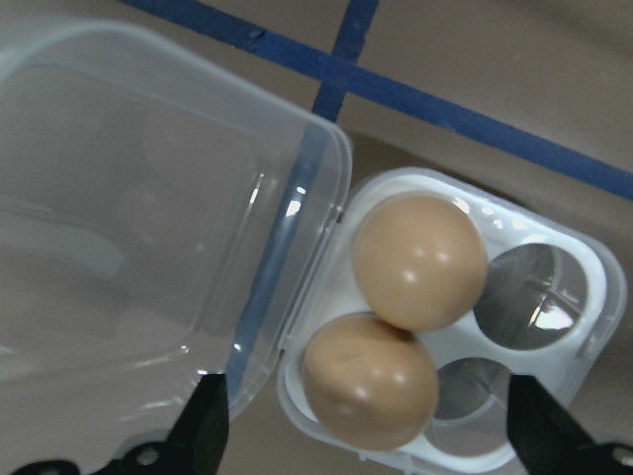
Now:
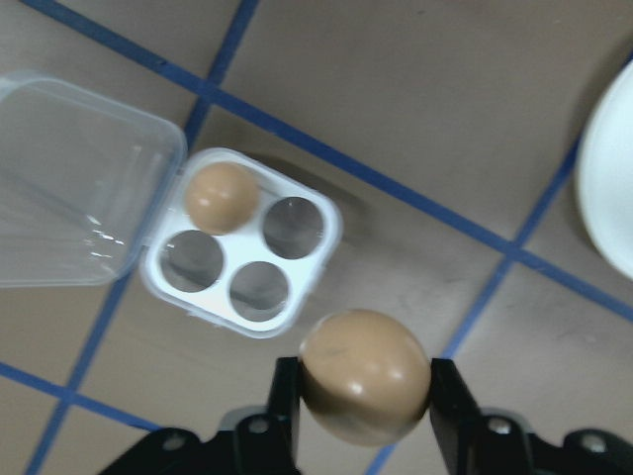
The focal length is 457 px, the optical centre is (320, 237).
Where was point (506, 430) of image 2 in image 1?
on the gripper
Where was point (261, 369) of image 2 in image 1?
out of view
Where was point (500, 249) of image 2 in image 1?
out of view
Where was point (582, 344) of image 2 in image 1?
out of view
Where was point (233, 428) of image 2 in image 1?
on the gripper
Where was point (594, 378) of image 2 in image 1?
out of view
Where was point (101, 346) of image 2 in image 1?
out of view
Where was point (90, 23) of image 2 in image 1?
out of view
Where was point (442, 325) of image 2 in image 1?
out of view
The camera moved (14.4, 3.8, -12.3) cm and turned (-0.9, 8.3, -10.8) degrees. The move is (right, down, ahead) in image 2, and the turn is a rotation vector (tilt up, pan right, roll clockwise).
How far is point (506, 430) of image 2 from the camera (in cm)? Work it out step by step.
In image 1: it moves with the camera, so can't triangulate
Estimated depth ≈ 10.5 cm
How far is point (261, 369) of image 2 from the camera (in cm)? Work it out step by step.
In image 1: out of view, so can't triangulate
Estimated depth ≈ 35.8 cm
